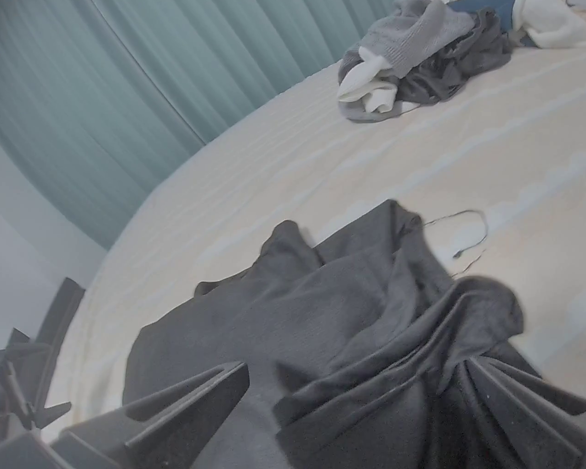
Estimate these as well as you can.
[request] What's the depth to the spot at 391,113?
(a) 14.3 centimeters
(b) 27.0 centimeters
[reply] b
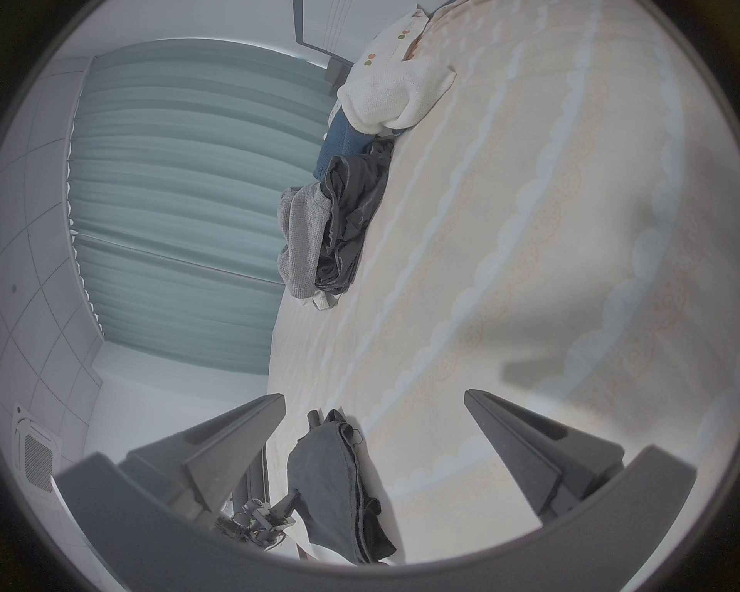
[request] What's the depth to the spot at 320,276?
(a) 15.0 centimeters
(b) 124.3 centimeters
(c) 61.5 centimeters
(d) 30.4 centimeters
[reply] d
